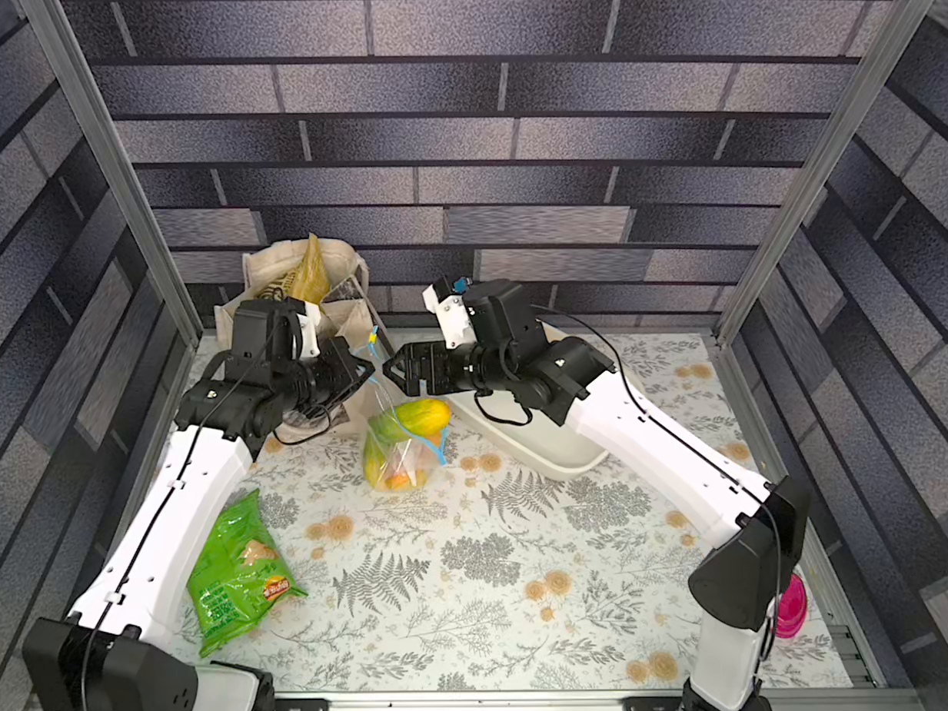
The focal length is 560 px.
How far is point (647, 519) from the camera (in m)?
0.955
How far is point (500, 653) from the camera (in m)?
0.821
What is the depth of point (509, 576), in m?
0.891
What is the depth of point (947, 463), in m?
0.731
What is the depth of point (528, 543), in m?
0.927
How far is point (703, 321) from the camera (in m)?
1.265
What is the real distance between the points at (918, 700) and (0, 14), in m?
1.539
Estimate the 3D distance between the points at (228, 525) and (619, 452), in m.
0.631
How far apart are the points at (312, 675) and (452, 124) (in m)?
0.882
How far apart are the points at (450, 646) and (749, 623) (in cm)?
45.4
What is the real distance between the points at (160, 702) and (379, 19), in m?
0.870
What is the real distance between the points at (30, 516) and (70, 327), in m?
0.283
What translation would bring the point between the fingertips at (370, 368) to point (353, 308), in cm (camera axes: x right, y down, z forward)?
-3.8, -9.5, 9.6
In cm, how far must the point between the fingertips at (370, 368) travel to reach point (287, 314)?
20.1
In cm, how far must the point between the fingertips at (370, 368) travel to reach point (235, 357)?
22.8
